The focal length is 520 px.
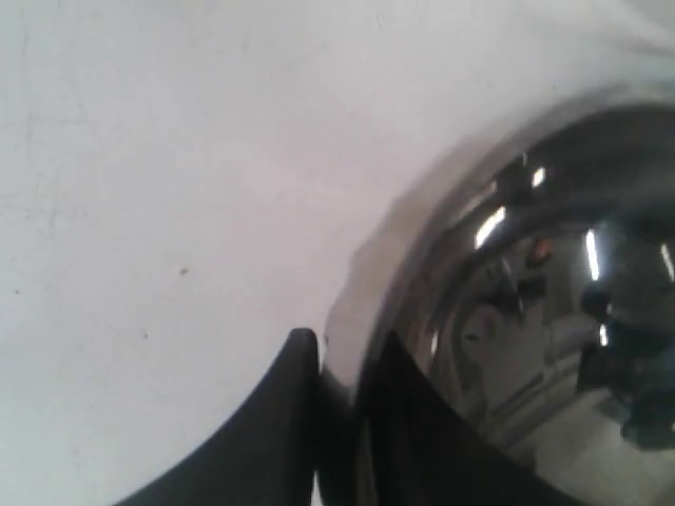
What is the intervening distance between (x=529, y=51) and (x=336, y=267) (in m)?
0.087

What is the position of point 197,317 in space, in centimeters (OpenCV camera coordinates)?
(-3.6, 2.3, 13.4)

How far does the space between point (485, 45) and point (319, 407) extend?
0.112 metres

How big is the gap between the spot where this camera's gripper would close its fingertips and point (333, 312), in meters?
0.026

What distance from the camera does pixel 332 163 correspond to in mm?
141

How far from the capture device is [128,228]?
12.8 centimetres

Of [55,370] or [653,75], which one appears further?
[653,75]

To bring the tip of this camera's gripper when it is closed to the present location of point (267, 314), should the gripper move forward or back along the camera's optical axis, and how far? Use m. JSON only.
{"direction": "forward", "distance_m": 0.019}

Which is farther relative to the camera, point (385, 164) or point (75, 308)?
point (385, 164)

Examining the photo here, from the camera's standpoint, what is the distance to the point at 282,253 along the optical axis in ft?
0.456

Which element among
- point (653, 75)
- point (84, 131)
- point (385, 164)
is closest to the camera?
point (84, 131)

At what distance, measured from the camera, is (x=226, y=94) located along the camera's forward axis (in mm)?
132

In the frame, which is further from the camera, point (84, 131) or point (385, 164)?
point (385, 164)

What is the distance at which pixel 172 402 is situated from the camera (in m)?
0.133

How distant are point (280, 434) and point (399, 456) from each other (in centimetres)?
1.7

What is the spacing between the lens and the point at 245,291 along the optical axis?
13.7 cm

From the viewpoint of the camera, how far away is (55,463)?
0.126 meters

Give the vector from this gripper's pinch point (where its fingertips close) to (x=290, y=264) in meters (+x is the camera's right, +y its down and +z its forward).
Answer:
(-0.014, -0.023, 0.020)

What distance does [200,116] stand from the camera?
0.429 feet

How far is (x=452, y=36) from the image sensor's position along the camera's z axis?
0.489 ft

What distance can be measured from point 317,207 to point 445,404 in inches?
2.73

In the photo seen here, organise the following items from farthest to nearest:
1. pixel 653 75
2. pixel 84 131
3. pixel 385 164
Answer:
pixel 653 75 > pixel 385 164 > pixel 84 131

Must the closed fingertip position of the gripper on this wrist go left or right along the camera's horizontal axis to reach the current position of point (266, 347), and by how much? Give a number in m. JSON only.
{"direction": "left", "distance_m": 0.020}

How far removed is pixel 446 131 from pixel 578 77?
1.90 inches

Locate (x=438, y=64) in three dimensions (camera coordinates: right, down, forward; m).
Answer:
(0.029, -0.047, 0.148)

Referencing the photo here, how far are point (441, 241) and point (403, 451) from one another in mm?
85

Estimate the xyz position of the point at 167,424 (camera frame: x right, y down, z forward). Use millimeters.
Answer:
(-43, 50, 133)
